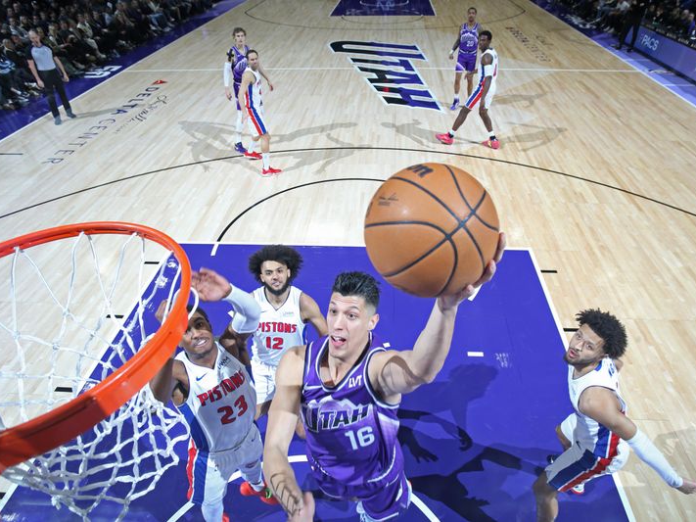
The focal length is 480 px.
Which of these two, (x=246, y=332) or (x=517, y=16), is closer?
(x=246, y=332)

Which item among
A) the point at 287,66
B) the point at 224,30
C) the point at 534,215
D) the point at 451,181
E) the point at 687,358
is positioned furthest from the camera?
the point at 224,30

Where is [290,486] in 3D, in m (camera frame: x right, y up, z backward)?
(-0.21, -0.83, -1.79)

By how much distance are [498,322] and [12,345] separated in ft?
14.6

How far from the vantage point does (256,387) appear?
11.1ft

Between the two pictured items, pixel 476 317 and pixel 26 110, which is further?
pixel 26 110

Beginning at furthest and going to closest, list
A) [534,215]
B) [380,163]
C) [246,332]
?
1. [380,163]
2. [534,215]
3. [246,332]

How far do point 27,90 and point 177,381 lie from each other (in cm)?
1072

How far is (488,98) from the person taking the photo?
7298 mm

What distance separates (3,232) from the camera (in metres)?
5.89

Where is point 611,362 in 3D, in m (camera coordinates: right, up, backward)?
(1.47, -0.57, -2.69)

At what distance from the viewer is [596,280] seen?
502 cm

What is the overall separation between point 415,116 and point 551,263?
470cm

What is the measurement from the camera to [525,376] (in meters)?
3.96

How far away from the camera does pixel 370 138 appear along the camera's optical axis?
8108 millimetres

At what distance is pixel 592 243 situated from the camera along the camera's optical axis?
5568 millimetres

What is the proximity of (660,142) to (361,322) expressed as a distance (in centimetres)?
800

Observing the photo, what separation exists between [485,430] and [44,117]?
32.3 feet

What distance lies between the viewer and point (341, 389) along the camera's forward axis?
7.00ft

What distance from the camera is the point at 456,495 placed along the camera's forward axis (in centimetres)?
317

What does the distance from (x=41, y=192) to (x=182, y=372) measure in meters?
5.62

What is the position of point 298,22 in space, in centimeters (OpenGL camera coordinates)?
(-171, 816, -1646)

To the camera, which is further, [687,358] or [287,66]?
[287,66]
